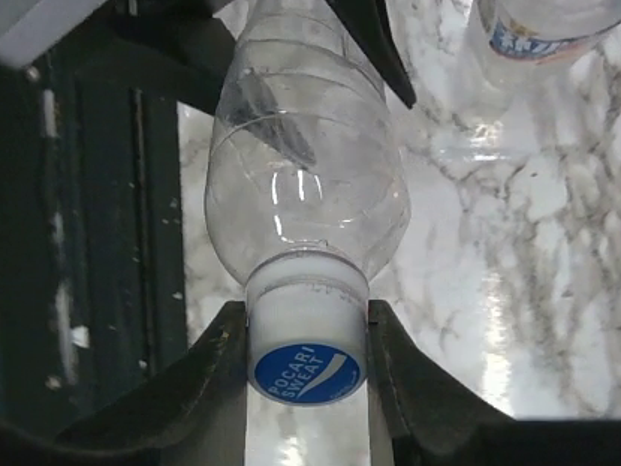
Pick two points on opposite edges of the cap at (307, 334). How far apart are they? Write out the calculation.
Real size ≈ 3.6 cm
Endpoints: (307, 252), (307, 405)
Size in the image = 405 - 252 = 153 px
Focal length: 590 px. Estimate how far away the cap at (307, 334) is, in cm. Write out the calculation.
Distance = focal length · real size / size in the image = 590 · 3.6 / 153 = 13.9 cm
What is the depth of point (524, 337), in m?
0.408
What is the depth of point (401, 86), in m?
0.241
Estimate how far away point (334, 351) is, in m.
0.130
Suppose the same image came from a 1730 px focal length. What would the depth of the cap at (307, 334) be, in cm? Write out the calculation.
Distance = focal length · real size / size in the image = 1730 · 3.6 / 153 = 40.7 cm
